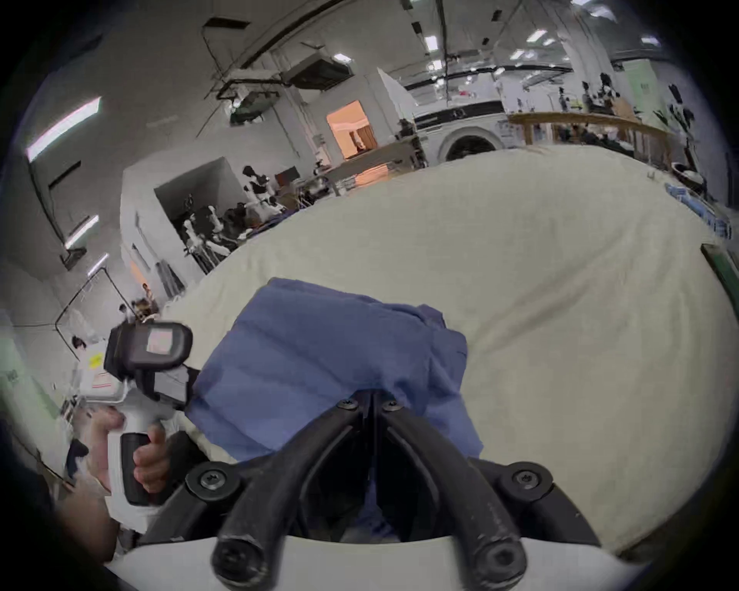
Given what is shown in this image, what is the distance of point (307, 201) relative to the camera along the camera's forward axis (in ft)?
13.839

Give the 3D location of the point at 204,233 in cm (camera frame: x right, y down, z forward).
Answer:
(-237.6, -89.2, 248.2)

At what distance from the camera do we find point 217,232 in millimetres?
2686

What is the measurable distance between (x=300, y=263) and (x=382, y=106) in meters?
6.292

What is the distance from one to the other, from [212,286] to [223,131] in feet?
18.088

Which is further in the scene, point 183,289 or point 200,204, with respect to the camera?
point 200,204

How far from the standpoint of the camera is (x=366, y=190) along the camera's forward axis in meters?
0.854

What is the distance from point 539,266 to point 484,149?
134.1 centimetres

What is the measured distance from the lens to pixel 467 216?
0.966ft

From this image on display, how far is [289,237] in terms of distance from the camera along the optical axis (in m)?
0.653

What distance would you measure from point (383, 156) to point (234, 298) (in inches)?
54.81

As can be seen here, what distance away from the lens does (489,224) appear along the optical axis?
0.830 feet

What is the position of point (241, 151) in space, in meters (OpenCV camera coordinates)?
(-3.049, -3.430, 3.888)

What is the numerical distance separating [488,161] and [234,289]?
2.746 feet

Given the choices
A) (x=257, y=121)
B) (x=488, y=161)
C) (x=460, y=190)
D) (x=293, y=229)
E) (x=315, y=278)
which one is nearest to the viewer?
(x=315, y=278)

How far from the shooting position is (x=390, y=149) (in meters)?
1.262

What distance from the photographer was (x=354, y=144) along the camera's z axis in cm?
532.7

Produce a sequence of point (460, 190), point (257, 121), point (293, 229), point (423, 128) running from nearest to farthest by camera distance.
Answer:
point (460, 190) → point (293, 229) → point (423, 128) → point (257, 121)

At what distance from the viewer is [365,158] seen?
134.2 centimetres

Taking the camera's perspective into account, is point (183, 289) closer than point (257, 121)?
Yes

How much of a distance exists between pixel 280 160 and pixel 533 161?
6165 millimetres

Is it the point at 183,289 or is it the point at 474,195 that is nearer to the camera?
the point at 474,195

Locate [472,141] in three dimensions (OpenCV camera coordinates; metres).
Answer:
(0.621, -0.933, 1.017)
